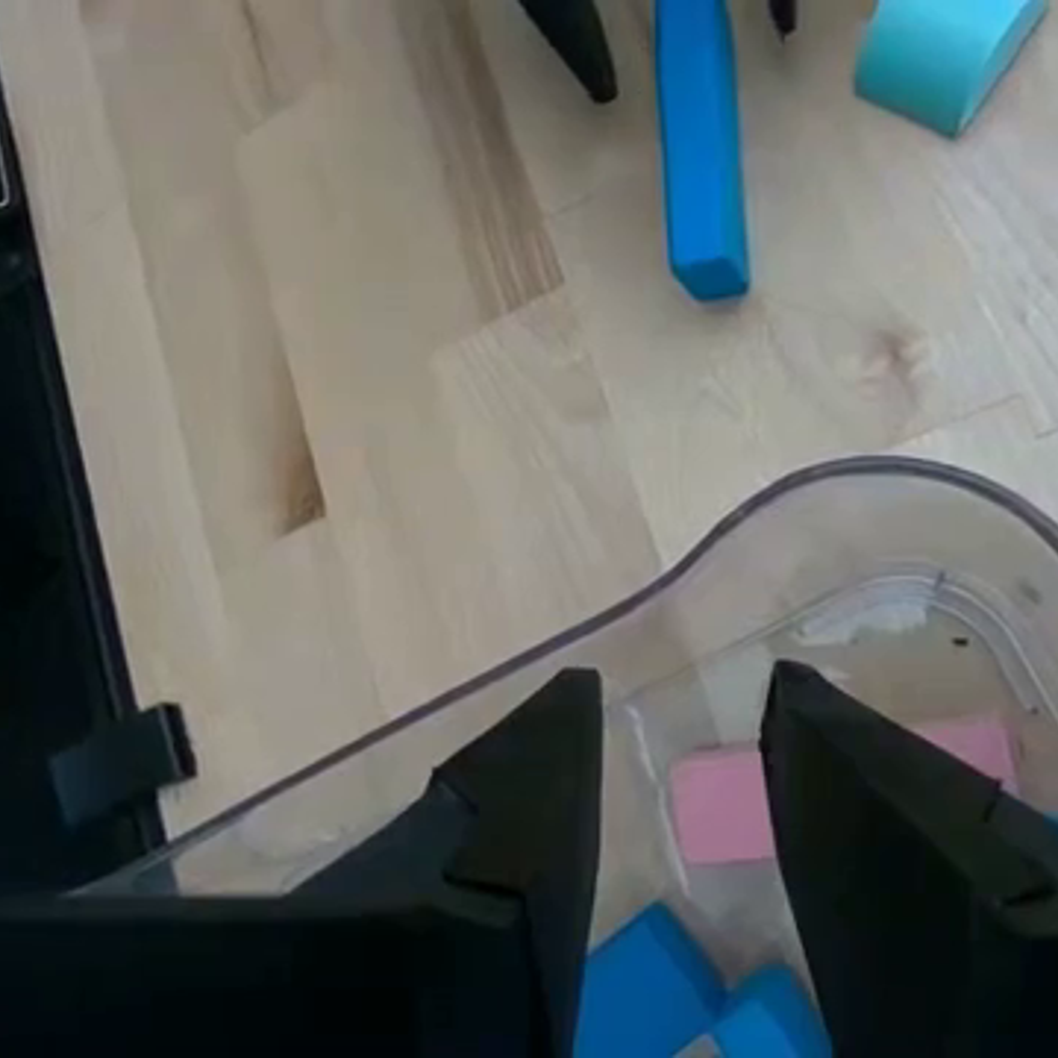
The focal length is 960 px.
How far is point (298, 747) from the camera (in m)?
0.287
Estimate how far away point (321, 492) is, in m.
0.291
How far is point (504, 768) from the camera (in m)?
0.076
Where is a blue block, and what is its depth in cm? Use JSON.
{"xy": [703, 204], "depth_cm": 22.7}
